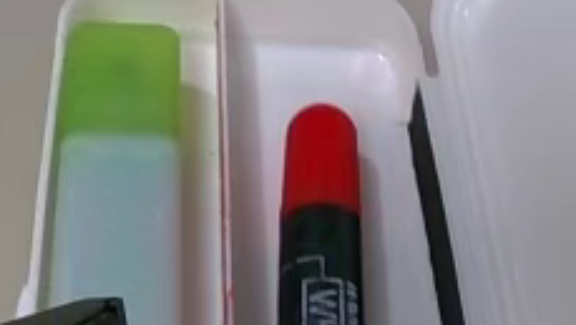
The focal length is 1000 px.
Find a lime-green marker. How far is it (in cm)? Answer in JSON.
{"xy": [114, 225], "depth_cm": 20.3}
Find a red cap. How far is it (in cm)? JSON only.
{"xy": [323, 137], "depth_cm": 22.4}
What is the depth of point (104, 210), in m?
0.20
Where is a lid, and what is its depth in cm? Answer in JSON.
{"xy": [121, 69], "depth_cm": 22.3}
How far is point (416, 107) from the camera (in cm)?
24.1
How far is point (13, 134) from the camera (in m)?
0.24
